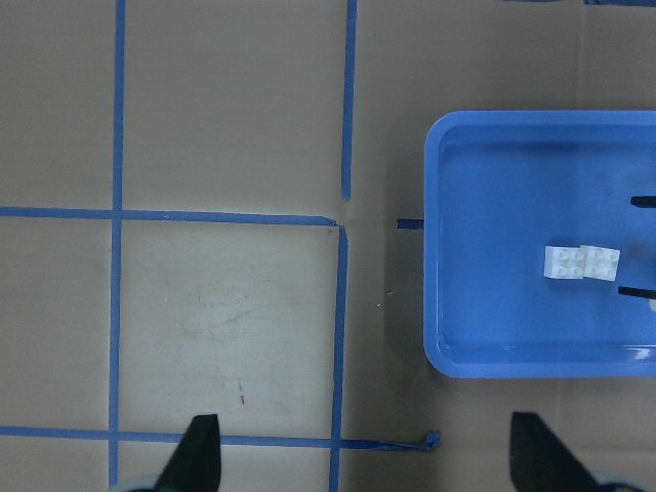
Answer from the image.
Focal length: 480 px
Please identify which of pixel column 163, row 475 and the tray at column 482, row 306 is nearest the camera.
pixel column 163, row 475
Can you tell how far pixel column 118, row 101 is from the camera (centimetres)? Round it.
approximately 50 centimetres
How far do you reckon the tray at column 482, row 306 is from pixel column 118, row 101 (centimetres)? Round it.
approximately 44 centimetres
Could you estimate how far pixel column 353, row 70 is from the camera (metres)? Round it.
approximately 0.50 metres
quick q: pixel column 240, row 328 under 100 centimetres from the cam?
yes
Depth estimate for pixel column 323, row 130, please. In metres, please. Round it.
approximately 0.50 metres
